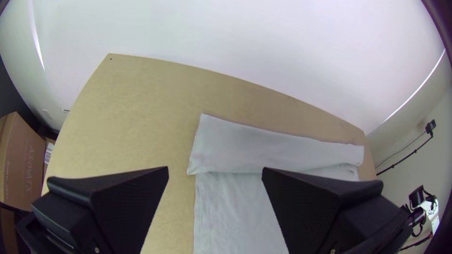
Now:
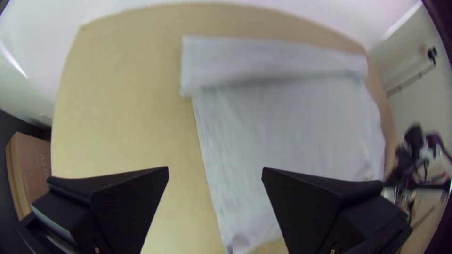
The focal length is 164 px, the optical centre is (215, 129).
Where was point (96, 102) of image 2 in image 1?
[106, 147]
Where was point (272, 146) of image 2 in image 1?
[256, 231]
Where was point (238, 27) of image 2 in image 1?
[253, 113]
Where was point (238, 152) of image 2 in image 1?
[225, 233]
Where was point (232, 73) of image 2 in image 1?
[237, 161]
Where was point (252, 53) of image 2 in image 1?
[259, 143]
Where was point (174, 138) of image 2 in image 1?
[173, 208]
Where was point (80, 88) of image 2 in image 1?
[93, 124]
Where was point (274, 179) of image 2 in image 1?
on the gripper
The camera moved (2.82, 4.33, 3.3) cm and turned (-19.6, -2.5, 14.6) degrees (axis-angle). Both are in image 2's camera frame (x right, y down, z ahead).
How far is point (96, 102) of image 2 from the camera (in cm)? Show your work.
Match in image 1: (106, 147)
Lens distortion: too large to triangulate
Estimated depth: about 23.6 cm
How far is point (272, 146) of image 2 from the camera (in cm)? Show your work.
Match in image 1: (256, 231)
Lens distortion: too large to triangulate
Estimated depth: about 27.0 cm
